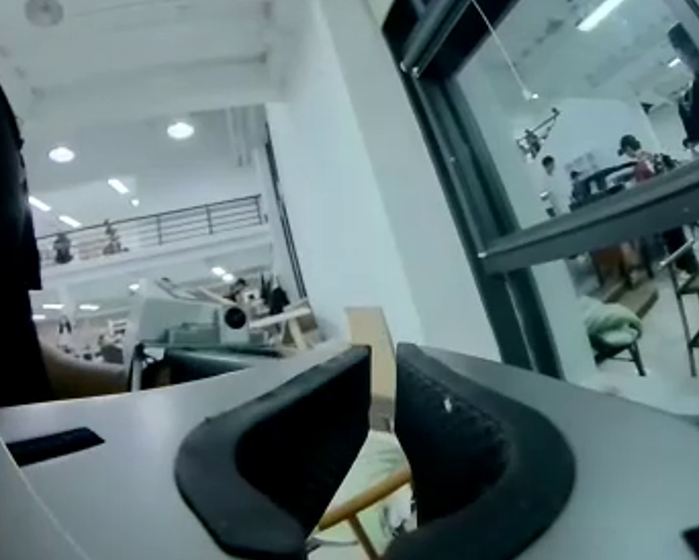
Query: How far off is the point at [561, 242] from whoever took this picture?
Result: around 67.8 centimetres
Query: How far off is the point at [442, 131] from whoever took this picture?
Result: around 98.5 centimetres
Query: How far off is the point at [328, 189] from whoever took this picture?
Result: around 152.1 centimetres
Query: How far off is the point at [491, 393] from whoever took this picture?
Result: around 7.8 centimetres
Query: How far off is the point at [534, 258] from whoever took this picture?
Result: around 78.5 centimetres
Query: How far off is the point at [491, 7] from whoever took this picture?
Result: around 63.6 centimetres
